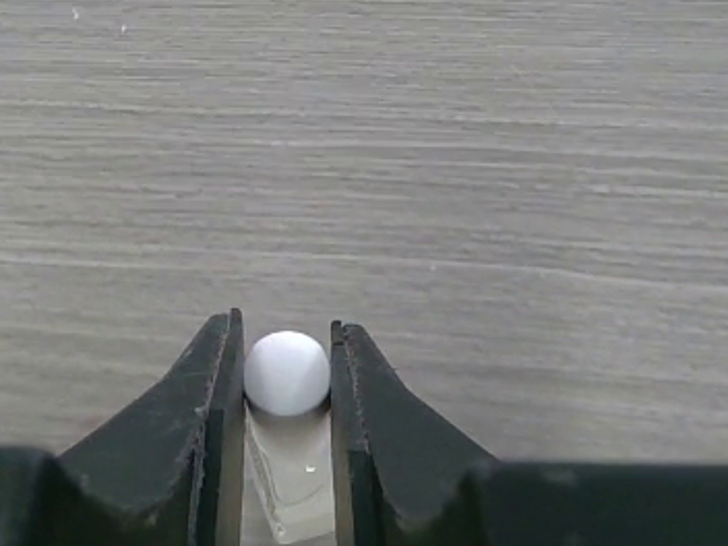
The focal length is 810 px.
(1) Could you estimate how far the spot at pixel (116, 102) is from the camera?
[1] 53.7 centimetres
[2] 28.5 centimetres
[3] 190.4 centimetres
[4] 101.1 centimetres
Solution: [2] 28.5 centimetres
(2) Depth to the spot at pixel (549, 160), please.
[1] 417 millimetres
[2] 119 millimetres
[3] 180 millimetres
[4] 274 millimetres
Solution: [4] 274 millimetres
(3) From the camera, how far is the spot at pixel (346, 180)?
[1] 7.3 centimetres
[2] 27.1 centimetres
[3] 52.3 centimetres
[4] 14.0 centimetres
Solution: [2] 27.1 centimetres
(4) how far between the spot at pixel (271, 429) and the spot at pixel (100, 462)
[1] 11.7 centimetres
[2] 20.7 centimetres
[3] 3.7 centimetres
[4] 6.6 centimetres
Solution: [4] 6.6 centimetres
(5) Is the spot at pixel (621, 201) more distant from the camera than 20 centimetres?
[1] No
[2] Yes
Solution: [2] Yes
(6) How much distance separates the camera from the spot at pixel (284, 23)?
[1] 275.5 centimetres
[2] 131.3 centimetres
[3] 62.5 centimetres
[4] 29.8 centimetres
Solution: [4] 29.8 centimetres
